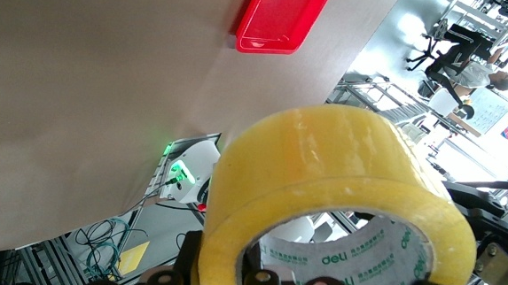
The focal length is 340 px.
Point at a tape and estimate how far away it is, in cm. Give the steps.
Location: (306, 161)
Opposite edges: (205, 225), (444, 188)
Size in pixels = √((444 - 205)² + (225 - 188)²) = 242 px
Physical size ≈ 8.8 cm
Depth = focal length × physical size / size in pixels = 340 × 8.8 / 242 = 12.4 cm
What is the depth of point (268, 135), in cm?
13.7
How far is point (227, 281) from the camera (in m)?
0.134
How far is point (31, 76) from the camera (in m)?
0.527
